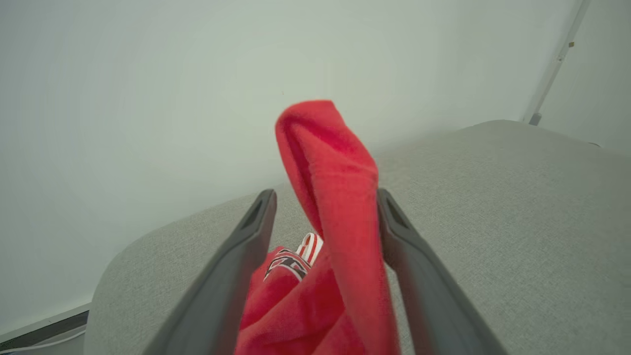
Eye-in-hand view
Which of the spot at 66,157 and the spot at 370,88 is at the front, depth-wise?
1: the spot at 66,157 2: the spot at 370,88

1

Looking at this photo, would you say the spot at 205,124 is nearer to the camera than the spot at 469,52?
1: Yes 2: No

1

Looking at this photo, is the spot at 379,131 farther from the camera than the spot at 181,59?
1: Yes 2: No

1

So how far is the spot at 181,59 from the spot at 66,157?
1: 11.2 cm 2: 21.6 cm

2

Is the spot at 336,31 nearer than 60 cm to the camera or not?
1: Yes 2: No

1

